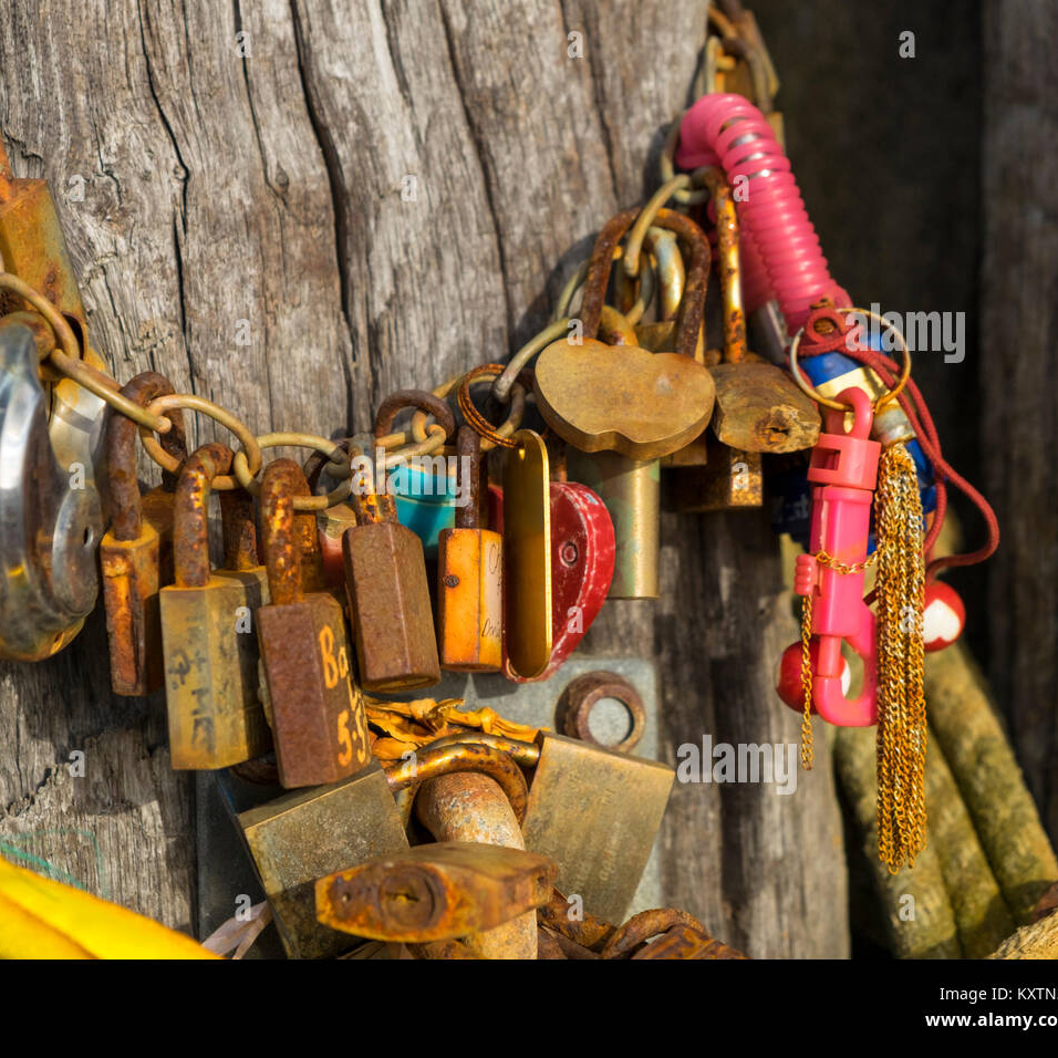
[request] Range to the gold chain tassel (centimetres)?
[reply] 38.4
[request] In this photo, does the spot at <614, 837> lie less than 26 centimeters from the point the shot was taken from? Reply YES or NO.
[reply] NO
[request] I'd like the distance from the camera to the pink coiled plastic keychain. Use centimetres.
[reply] 40.0
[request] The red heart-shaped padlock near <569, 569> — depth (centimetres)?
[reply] 37.4
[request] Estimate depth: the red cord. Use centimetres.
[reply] 39.1
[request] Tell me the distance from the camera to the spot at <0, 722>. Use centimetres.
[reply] 39.3
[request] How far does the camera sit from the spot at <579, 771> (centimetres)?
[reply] 38.7
